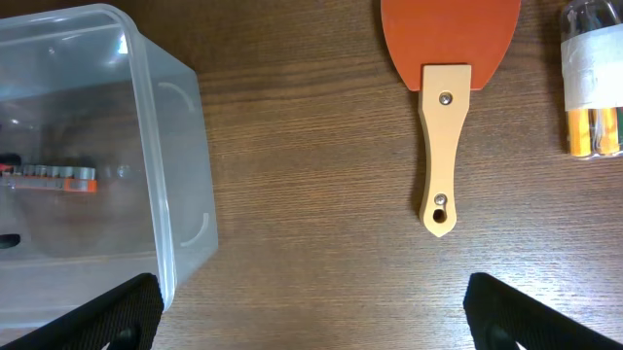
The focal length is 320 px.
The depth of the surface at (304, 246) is 27.4cm.
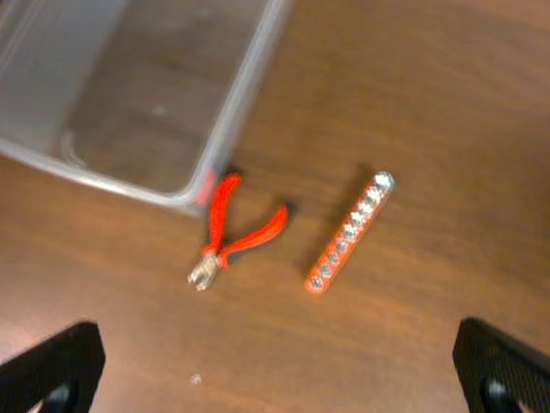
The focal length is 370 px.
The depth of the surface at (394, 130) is 36.5cm.
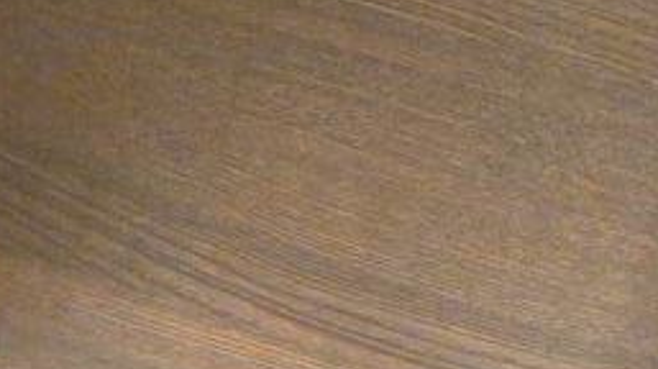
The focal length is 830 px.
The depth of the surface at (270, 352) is 40.3cm.
